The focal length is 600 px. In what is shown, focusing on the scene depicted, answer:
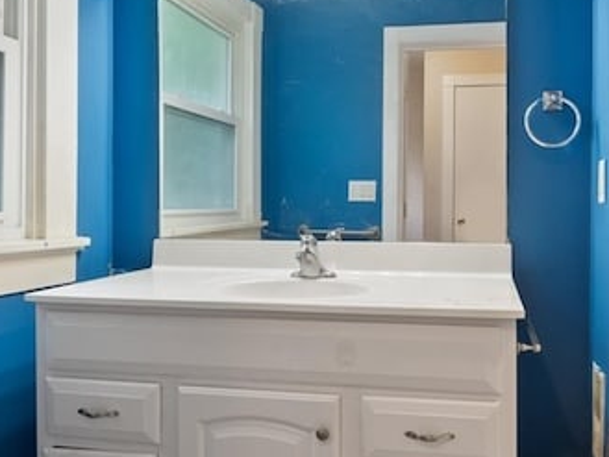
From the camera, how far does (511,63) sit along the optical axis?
1720 mm

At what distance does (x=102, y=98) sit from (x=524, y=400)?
1.66 metres

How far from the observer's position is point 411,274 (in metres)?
1.78

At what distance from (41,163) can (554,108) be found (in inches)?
58.5

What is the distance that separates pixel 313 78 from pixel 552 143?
0.78 m

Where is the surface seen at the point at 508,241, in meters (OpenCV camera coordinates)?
(0.62, 0.04, 1.74)

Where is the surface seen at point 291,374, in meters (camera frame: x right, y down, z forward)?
(-0.02, 0.32, 1.36)

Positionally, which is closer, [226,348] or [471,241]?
[226,348]

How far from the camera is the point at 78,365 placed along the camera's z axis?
1524mm

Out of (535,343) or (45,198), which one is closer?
(535,343)

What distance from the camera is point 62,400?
1533 millimetres

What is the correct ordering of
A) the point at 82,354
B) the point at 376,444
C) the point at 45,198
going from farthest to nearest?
1. the point at 45,198
2. the point at 82,354
3. the point at 376,444

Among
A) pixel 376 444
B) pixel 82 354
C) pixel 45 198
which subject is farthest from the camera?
pixel 45 198

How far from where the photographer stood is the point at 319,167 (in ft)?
6.36

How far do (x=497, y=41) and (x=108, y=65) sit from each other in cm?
128

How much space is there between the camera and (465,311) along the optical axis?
1.20 m

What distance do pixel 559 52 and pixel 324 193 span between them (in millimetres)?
838

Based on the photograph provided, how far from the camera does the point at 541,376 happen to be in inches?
67.5

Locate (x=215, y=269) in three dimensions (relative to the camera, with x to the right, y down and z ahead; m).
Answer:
(-0.27, 0.13, 2.00)

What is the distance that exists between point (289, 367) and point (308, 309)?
142 millimetres

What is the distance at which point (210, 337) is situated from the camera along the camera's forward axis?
1.41 meters

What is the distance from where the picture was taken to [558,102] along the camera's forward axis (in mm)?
1645

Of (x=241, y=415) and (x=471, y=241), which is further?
(x=471, y=241)
